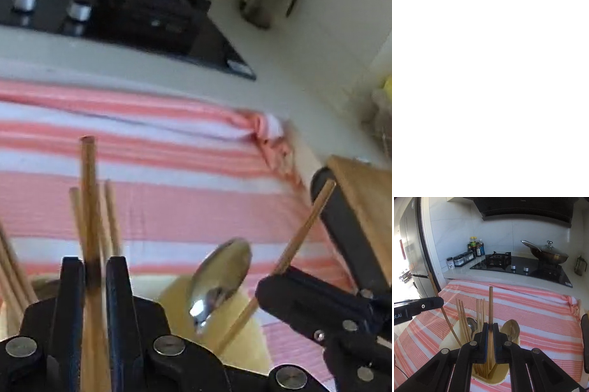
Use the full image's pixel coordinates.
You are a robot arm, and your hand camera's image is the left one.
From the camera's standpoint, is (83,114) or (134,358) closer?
(134,358)

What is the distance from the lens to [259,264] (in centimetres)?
47.6

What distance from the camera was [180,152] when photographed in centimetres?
54.9

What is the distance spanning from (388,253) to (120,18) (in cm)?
57.7

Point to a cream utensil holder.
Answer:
[252,353]

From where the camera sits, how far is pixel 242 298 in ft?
0.85

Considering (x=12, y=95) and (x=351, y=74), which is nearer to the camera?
(x=12, y=95)

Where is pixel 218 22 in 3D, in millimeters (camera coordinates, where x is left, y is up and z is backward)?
(-72, 411, -885)

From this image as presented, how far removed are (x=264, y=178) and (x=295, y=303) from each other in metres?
0.44

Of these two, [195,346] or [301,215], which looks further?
[301,215]

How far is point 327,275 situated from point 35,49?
0.51 metres

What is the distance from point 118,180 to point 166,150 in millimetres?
104

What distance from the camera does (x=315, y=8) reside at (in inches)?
35.38

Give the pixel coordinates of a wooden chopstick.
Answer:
[90,194]

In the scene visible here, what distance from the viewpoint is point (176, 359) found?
7.8 centimetres

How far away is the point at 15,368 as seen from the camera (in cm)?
6.8

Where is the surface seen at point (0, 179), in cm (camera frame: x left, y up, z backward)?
(20.1, 1.6, -37.3)

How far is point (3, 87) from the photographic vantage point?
1.384 ft

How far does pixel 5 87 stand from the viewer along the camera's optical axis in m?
0.42
